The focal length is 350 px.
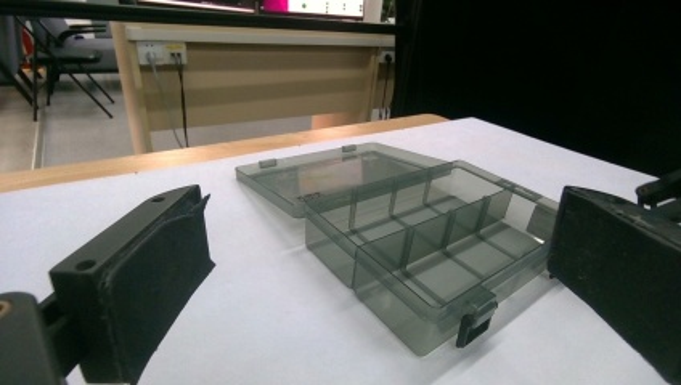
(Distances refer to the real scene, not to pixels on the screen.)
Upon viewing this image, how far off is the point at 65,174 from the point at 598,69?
0.975m

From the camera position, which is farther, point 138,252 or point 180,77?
point 180,77

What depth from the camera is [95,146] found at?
81.17 inches

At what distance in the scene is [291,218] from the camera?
1.046ft

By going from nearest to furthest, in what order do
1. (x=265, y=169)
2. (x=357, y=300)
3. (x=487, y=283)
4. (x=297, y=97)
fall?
1. (x=487, y=283)
2. (x=357, y=300)
3. (x=265, y=169)
4. (x=297, y=97)

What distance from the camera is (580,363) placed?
0.675ft

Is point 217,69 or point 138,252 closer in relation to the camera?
point 138,252

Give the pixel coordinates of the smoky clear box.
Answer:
(418, 241)

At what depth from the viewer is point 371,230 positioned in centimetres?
31.0

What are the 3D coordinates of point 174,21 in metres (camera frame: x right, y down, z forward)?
(-0.471, -0.487, 0.987)

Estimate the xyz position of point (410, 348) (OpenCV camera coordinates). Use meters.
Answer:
(0.042, 0.093, 0.204)

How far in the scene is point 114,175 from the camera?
1.297ft

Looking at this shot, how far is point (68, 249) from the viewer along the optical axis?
0.261 metres

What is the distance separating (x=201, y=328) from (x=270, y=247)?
0.281 feet

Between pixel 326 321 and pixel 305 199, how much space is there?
132 millimetres

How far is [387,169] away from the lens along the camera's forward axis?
431 millimetres

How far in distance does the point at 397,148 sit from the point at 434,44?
2.670 feet

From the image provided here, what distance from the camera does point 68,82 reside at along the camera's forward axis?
10.936 ft
